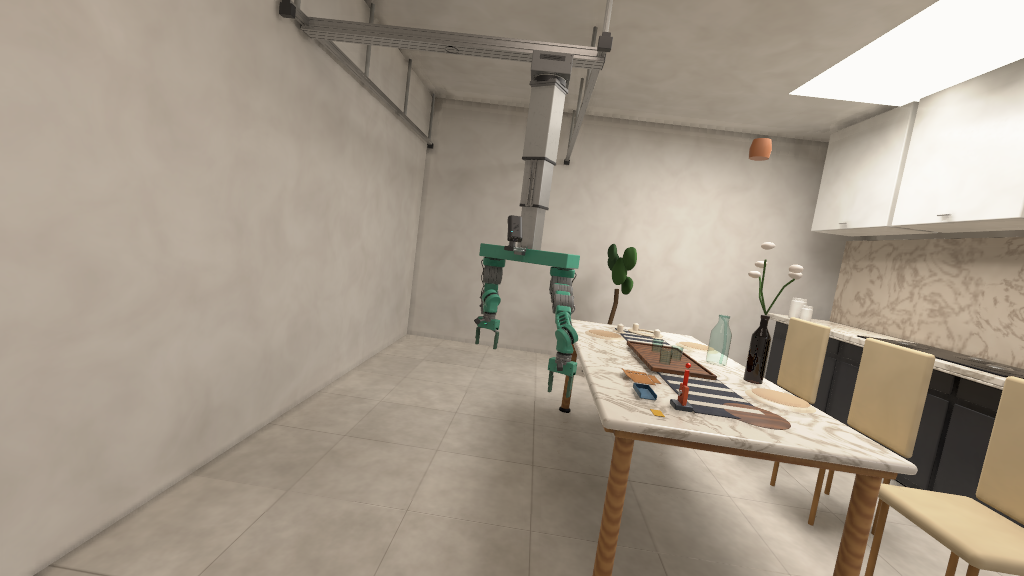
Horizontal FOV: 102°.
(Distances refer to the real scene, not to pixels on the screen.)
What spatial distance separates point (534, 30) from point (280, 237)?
7.981 ft

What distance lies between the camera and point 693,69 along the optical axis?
3541 mm

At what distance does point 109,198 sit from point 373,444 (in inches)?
70.01

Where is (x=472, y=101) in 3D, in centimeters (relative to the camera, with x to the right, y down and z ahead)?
(-48.5, -228.8, 510.7)

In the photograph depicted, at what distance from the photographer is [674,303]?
518.2 centimetres

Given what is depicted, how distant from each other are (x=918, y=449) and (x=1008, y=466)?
1.333 meters

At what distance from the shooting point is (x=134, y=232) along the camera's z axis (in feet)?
5.286

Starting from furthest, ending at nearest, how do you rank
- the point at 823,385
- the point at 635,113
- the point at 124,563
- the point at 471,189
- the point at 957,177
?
the point at 471,189 > the point at 635,113 > the point at 823,385 > the point at 957,177 > the point at 124,563

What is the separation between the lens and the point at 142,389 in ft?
5.701

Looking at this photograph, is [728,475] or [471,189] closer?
[728,475]

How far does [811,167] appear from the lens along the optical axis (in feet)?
16.173

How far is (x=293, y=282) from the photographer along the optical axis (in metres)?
2.721

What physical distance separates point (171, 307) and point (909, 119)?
531.8cm

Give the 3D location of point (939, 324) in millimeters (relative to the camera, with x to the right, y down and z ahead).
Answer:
(3504, 299, 3412)

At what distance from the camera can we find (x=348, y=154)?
3.222 metres

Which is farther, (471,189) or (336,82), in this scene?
(471,189)

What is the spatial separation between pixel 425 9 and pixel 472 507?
341.3cm

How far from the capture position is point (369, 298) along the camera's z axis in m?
4.030

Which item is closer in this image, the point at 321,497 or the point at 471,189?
the point at 321,497

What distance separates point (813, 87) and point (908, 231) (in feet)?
5.016

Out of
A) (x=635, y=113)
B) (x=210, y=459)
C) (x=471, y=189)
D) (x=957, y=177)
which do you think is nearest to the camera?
(x=210, y=459)

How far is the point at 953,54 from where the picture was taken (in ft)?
9.287

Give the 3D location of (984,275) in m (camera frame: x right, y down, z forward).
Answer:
(3.543, -0.094, 3.121)
